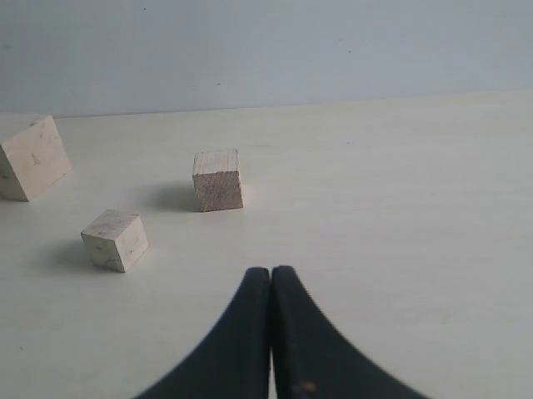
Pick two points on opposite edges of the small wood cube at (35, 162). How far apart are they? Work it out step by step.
Actual span ~ 10.3 cm
Edges: (35, 114), (35, 196)
Span in pixels = 196 - 114 = 82 px
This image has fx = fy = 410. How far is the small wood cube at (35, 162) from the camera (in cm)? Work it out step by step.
Distance from the camera = focal length * actual span / span in pixels = 410 * 10.3 / 82 = 51.5 cm
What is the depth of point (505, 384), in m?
0.273
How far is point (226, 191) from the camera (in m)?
0.442
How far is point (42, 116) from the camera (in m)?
0.518
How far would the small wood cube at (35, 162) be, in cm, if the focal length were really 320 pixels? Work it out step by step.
Distance from the camera = focal length * actual span / span in pixels = 320 * 10.3 / 82 = 40.2 cm
